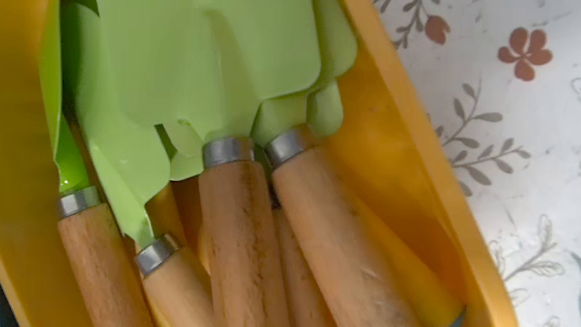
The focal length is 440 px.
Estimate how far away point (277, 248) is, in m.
0.137
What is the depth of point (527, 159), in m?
0.163
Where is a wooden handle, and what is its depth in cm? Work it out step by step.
Position in the image: (250, 301)
Edge pixels: (215, 317), (286, 307)
Span in the image = √((286 − 215)² + (317 − 307)²) = 72 px
Physical span ≈ 2.1 cm
Depth = focal length × physical span / span in the image = 440 × 2.1 / 72 = 12.8 cm
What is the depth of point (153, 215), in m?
0.169
